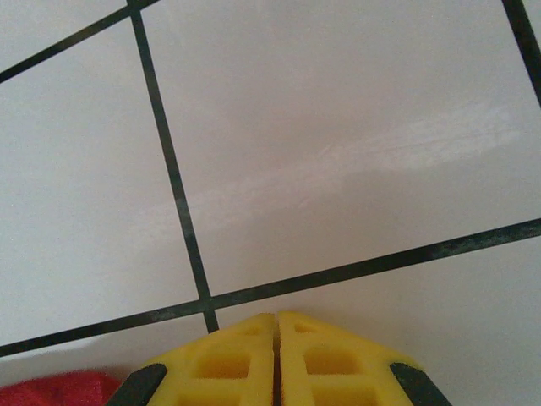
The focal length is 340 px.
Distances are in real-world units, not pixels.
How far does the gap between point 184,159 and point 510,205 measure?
8.9cm

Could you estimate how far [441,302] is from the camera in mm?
84

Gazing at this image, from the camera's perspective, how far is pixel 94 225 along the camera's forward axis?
0.370 ft

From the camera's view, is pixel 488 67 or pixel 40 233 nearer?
pixel 488 67

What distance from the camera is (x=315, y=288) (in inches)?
3.63

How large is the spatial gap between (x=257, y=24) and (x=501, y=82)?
67 millimetres

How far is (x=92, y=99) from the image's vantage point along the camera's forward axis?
11.4 centimetres

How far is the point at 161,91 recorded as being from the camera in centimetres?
10.6

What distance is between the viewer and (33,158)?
12.1cm

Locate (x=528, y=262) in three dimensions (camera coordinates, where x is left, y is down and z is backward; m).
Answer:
(-0.062, 0.013, -0.079)

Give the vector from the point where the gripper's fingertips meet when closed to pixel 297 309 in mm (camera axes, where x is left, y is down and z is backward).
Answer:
(-6, -6, 0)

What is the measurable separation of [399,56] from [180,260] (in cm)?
8.5

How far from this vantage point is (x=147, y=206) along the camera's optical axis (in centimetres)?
10.7

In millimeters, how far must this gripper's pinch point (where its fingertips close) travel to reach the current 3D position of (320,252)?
25

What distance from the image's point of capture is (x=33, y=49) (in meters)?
0.12

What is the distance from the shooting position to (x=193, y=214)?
10.3 centimetres

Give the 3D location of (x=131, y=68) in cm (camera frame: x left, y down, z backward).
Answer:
(4.6, -4.6, -11.0)

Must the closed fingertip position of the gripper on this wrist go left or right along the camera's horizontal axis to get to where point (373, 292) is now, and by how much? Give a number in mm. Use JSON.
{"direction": "right", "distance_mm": 25}

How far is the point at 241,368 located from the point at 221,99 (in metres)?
0.07

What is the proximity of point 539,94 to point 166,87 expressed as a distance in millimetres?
102

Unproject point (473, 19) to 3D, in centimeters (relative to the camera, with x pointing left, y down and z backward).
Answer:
(-5.1, -4.7, -8.3)

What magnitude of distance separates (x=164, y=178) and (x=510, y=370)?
10.6 centimetres

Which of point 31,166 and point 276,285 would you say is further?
point 31,166

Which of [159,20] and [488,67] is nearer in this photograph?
[488,67]

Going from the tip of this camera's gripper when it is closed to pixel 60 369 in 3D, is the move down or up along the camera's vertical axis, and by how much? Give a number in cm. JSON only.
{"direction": "down", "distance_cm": 2.3}
